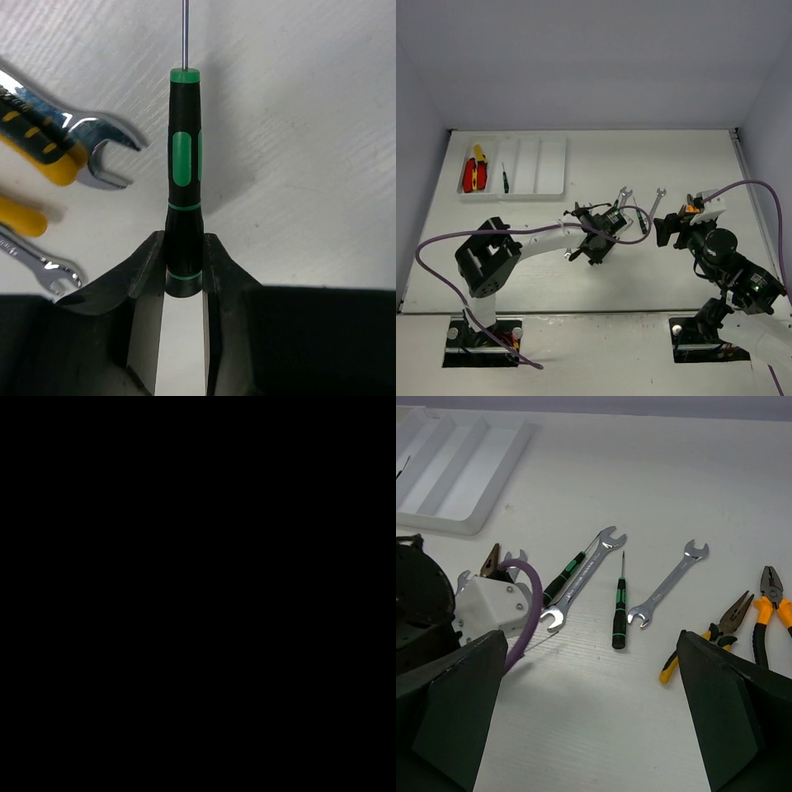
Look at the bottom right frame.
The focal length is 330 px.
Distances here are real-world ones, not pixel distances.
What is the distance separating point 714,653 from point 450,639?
0.226 metres

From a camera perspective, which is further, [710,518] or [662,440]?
[662,440]

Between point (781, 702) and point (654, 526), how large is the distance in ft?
1.408

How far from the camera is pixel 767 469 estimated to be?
1.640ft

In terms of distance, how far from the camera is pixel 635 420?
1.959 feet

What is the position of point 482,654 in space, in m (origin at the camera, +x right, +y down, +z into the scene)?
(-0.041, 0.022, 0.119)

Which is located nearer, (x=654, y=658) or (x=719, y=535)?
(x=654, y=658)

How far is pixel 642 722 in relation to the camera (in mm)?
354

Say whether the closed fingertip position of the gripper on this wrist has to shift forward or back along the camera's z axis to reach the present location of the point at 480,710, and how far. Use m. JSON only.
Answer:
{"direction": "back", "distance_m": 0.032}

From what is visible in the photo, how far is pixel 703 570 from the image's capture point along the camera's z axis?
1.418 feet

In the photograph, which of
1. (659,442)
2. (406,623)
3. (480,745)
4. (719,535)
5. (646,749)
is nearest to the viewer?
(480,745)

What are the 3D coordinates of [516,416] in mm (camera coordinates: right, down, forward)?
(-151, -347, 628)

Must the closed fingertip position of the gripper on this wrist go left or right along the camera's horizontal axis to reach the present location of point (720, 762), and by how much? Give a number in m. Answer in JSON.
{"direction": "right", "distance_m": 0.041}

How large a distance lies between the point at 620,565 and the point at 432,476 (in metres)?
0.407

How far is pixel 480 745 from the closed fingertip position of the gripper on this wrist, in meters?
0.062

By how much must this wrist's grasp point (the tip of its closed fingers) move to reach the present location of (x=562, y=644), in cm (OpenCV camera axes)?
(-3.8, 4.3, 26.0)

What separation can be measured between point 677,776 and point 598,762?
0.081 metres

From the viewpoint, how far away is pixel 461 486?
57.1 cm

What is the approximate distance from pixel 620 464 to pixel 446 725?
0.531m

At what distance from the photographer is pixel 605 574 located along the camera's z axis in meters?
0.448

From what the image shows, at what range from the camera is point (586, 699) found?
0.373m

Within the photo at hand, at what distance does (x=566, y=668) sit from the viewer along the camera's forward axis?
15.48 inches

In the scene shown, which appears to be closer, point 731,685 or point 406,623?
point 731,685

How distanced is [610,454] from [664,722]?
437 mm

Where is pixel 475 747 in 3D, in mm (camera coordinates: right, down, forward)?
(-41, 53, 111)

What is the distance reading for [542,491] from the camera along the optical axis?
542 mm

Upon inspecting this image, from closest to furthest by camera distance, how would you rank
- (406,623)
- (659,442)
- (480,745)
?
(480,745) → (406,623) → (659,442)
